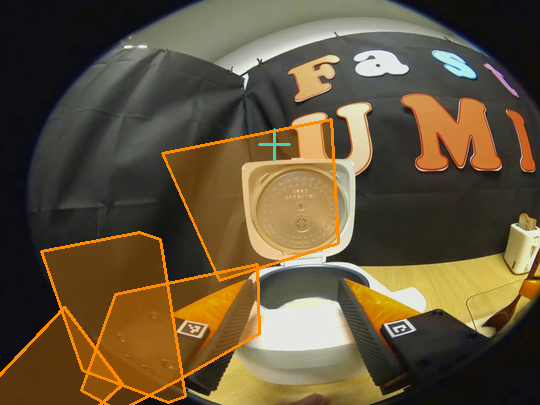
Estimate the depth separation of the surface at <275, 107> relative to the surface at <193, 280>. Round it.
That's about 0.18 m.
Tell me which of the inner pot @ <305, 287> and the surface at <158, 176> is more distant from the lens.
The surface at <158, 176>, it's more distant.
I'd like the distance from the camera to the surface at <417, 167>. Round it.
Maybe 0.42 m.
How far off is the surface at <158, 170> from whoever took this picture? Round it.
The depth is 0.58 m.
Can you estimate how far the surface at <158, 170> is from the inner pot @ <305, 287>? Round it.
Roughly 0.65 m.
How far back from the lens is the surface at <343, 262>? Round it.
Roughly 0.37 m from the viewpoint.
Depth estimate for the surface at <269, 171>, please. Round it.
Maybe 0.38 m.
